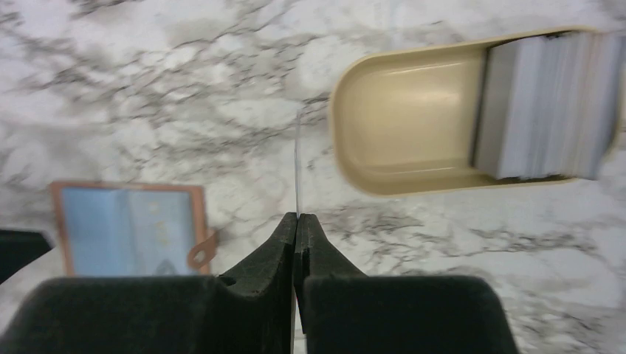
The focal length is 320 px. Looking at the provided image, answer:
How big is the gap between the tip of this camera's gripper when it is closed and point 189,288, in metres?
0.116

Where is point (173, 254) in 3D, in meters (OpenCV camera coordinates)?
(-0.139, 0.074, 0.313)

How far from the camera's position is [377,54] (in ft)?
0.725

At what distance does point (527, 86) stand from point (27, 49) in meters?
0.412

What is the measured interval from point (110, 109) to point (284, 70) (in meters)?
0.169

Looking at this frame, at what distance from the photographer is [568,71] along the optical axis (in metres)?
0.188

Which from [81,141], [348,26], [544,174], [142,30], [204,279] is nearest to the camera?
[204,279]

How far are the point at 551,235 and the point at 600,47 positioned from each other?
15.4 cm

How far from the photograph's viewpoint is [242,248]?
0.308m

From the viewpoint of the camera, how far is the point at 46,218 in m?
0.331

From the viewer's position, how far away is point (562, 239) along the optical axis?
0.267 m

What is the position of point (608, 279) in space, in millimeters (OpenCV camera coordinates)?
(249, 85, 269)

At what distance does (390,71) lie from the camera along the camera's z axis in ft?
0.829

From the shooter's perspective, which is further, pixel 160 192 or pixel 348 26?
pixel 160 192

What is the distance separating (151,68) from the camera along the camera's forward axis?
281 mm

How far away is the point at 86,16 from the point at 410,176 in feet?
1.032

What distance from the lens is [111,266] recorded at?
0.330 meters

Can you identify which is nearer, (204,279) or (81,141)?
(204,279)

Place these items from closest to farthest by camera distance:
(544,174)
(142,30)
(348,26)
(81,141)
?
(544,174) < (348,26) < (142,30) < (81,141)

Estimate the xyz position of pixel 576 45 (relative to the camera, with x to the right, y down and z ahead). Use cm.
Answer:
(15.2, -7.8, 18.4)

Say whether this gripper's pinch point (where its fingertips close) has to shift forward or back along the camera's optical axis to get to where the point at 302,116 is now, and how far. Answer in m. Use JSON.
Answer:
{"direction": "forward", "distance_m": 0.124}

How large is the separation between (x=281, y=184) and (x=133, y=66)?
0.169 m

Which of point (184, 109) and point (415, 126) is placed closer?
point (415, 126)

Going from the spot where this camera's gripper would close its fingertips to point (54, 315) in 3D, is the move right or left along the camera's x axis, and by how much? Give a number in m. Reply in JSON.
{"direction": "left", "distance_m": 0.019}

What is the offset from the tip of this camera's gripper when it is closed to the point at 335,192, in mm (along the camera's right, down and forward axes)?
(25, -7, 135)

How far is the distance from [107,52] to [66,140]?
9.7 cm

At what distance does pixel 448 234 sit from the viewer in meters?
0.279
